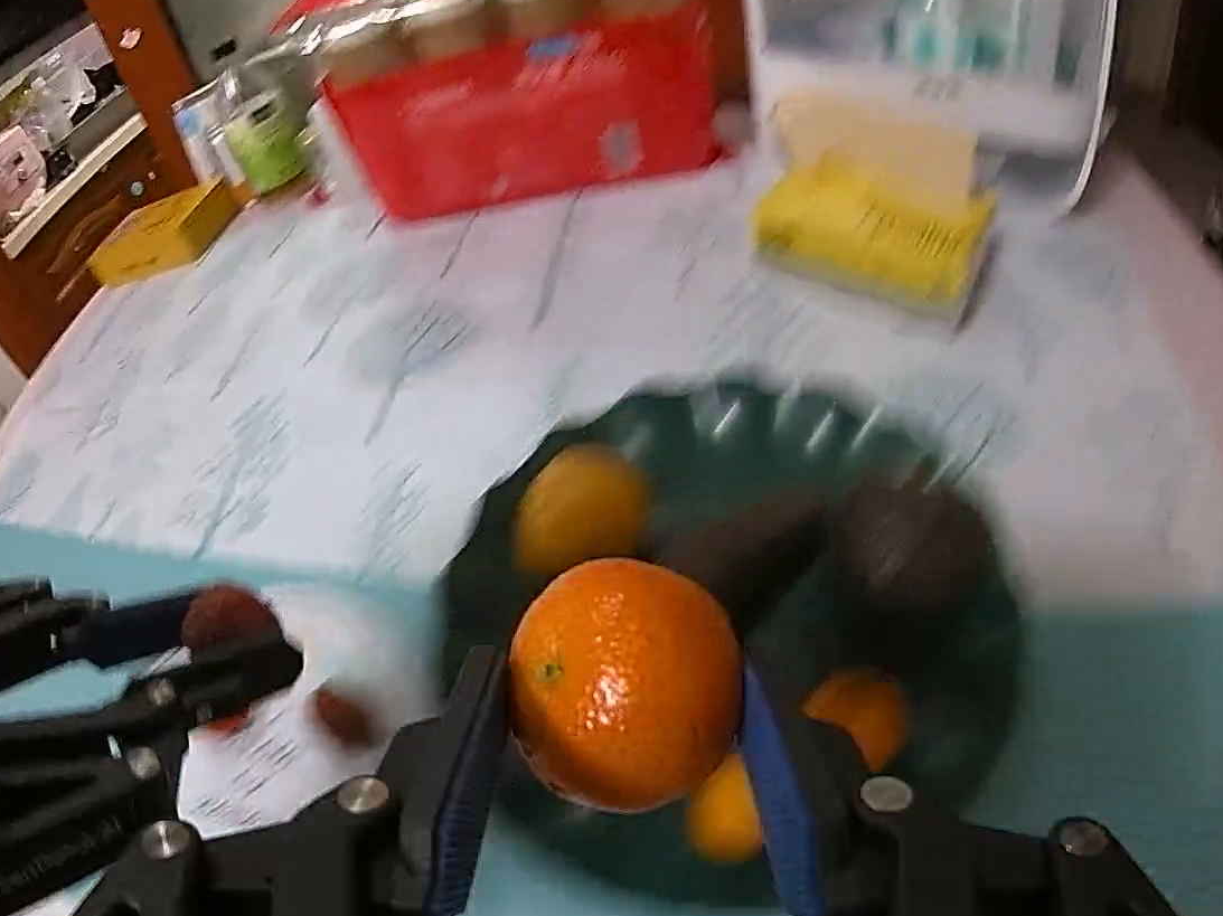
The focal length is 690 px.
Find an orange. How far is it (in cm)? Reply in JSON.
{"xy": [624, 683], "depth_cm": 10.3}
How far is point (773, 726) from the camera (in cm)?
9.5
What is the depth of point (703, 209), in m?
0.464
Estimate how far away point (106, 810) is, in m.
0.087
